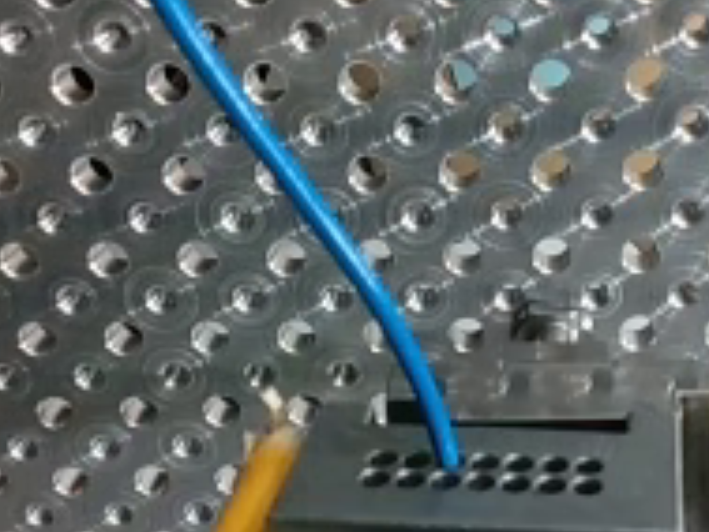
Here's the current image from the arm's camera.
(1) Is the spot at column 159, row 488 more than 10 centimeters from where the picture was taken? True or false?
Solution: true
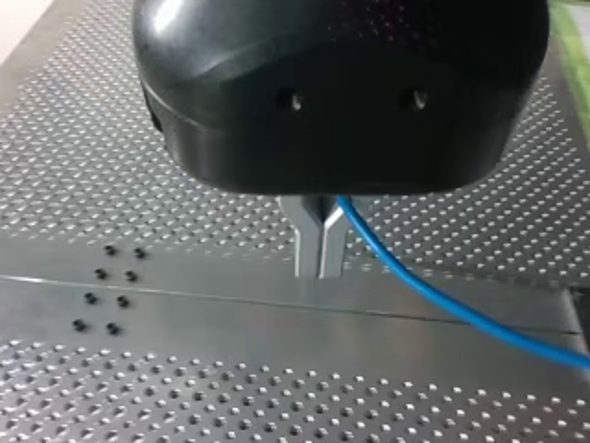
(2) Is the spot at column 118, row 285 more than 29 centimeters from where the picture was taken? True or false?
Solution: true
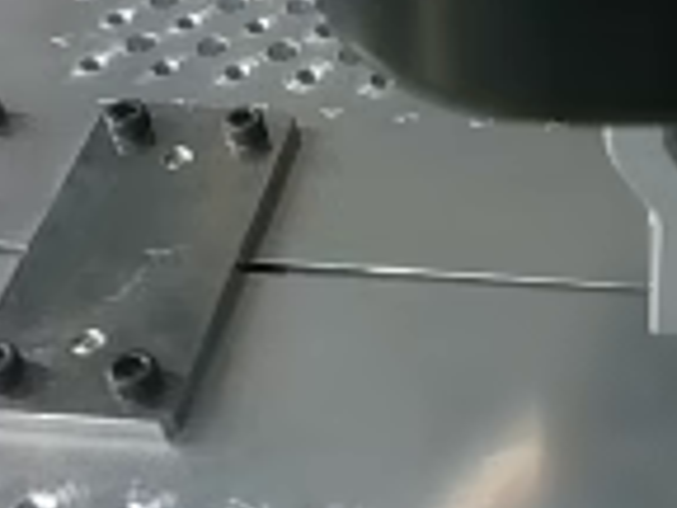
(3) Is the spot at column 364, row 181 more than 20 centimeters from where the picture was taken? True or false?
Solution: true
